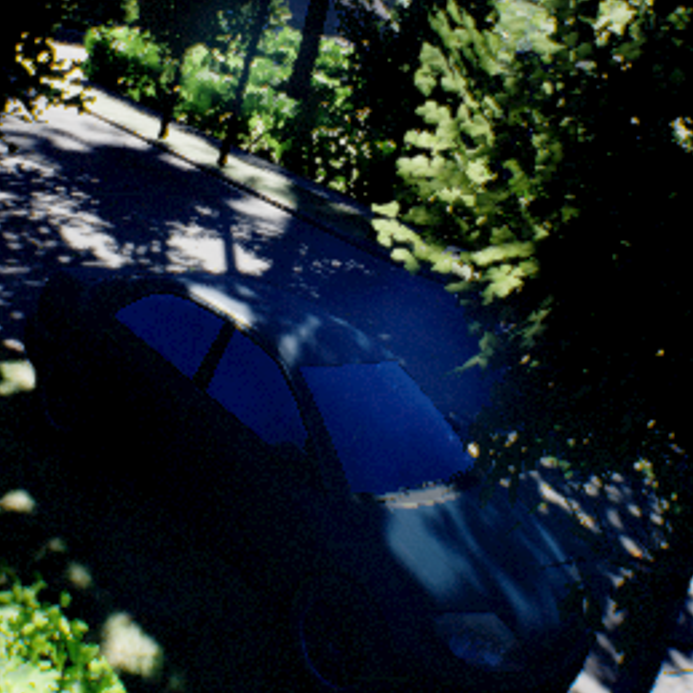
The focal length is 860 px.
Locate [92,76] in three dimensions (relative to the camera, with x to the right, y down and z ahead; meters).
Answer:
(-8.34, -8.90, 26.60)

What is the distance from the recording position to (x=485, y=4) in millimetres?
15432

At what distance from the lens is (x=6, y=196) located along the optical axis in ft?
42.2

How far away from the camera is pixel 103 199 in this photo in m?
14.4

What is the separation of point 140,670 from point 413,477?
2.01 metres

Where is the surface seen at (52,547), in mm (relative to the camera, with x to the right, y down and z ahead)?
(-1951, 1261, 5939)

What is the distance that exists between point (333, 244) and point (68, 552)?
1100cm

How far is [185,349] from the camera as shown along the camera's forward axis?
6.35 meters

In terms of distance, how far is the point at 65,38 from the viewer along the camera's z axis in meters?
38.5

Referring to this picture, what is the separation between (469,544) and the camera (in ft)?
18.5

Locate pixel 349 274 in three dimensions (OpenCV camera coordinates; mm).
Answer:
(36, -1328, 14678)

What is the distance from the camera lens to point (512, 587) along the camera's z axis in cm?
552

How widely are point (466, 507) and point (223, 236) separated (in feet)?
31.0

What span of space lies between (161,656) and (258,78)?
97.8ft

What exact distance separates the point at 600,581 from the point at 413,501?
3.01 m

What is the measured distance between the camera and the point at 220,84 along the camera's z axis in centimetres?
2305

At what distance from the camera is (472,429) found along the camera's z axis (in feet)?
15.1
